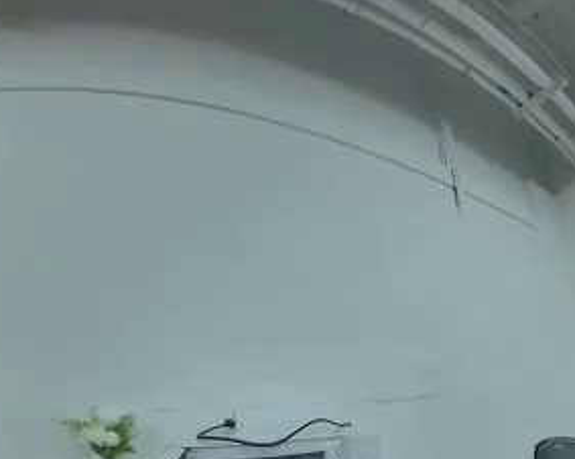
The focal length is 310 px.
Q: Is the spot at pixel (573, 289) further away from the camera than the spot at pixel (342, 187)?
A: yes
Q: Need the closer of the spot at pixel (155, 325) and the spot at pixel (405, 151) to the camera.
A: the spot at pixel (155, 325)
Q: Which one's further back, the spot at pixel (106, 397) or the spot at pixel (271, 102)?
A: the spot at pixel (271, 102)
